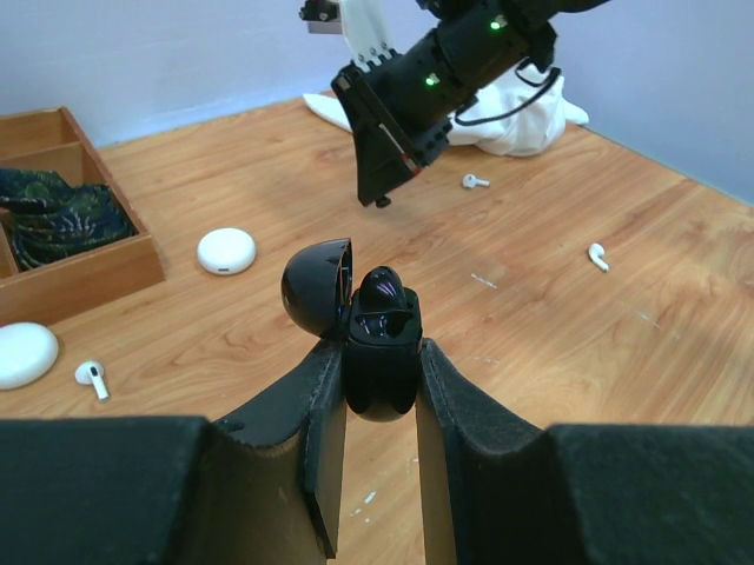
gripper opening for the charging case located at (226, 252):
4.8 centimetres
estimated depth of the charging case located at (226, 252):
39.2 centimetres
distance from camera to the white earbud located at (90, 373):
30.6 centimetres
